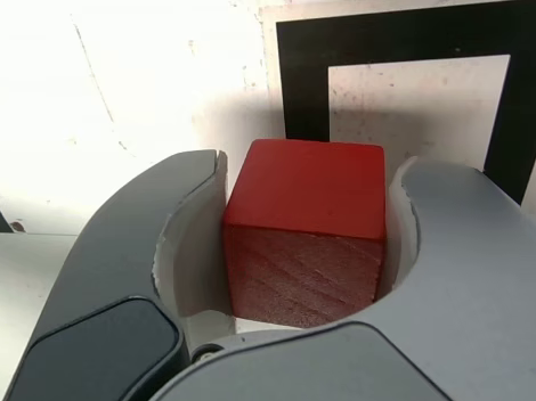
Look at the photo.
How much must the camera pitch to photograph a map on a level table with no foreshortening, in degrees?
40°
